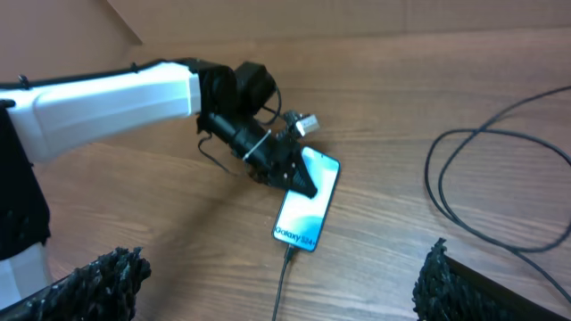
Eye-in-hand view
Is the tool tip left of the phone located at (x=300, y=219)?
Yes
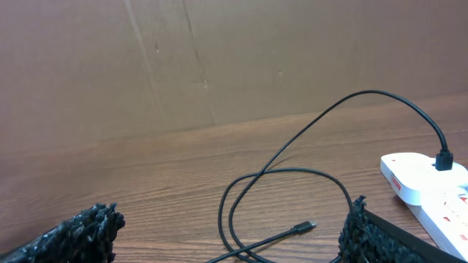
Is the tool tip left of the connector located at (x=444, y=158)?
Yes
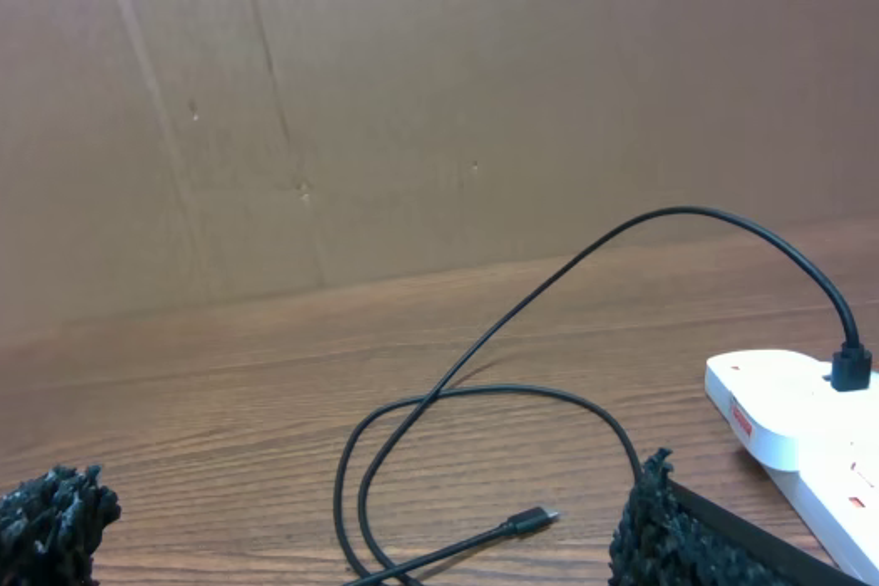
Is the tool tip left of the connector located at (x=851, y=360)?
Yes
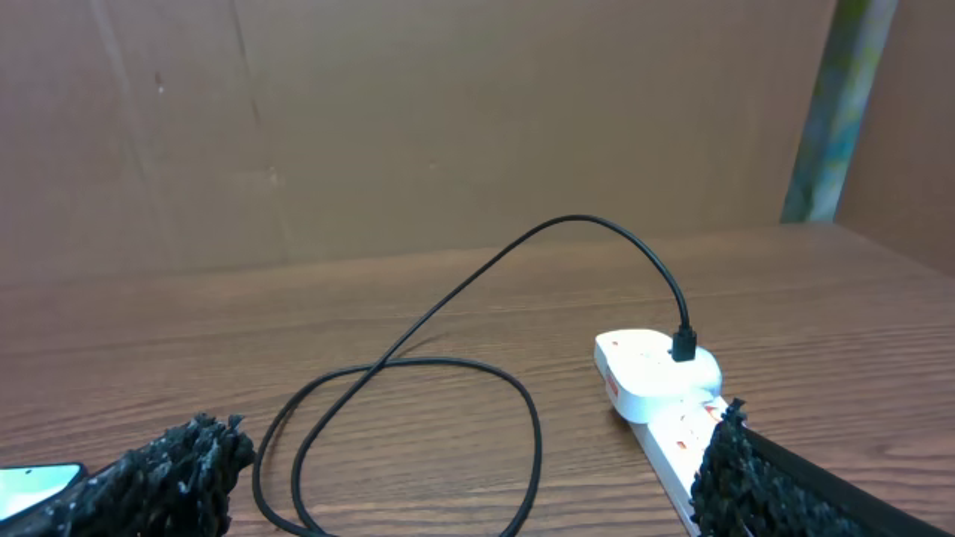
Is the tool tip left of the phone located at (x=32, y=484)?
No
